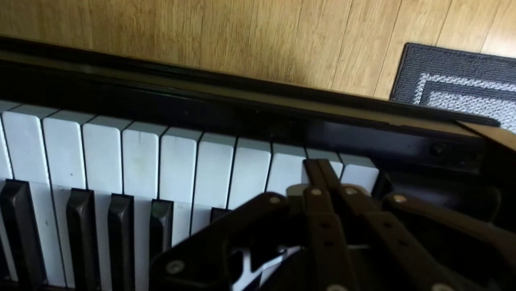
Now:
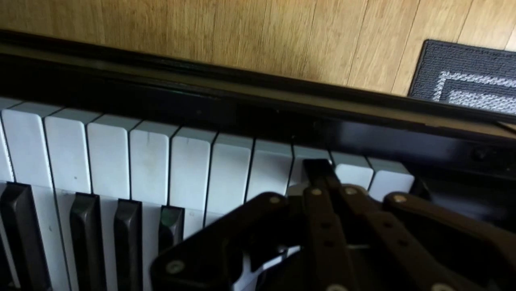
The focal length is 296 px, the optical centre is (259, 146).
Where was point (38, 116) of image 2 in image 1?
[37, 118]
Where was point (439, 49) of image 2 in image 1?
[419, 52]
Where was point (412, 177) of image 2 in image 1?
[377, 170]
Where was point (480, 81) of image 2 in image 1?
[458, 82]
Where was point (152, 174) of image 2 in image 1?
[143, 170]
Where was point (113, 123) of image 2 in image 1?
[107, 124]
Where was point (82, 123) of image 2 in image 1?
[78, 124]
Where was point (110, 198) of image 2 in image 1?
[104, 193]
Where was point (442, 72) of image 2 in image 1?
[423, 74]
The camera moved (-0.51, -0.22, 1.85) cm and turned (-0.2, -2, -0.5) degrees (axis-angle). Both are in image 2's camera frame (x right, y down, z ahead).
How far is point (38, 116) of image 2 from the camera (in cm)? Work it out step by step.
In image 1: (37, 118)
Lens distortion: small
With the camera's turn undone = (37, 118) rotated by (0.2, 2, 0.5) degrees = (53, 116)
Disparity in x = 53 - 38 = 15 px
Pixels from centre = 53 - 259 = -206 px
Depth = (focal length · move right - pixels from centre · move ahead) / disparity = (296 · (-0.51) - (-206) · 1.85) / 15 = (-150.96 - (-381.1)) / 15 = 230.14 / 15 = 15.3 cm
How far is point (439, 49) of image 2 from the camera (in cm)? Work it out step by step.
In image 1: (419, 52)
Lens distortion: small
With the camera's turn undone = (419, 52) rotated by (0.2, 2, 0.5) degrees = (434, 50)
Disparity in x = 434 - 439 = -5 px, too small to triangulate
Depth ≈ 82.5 cm
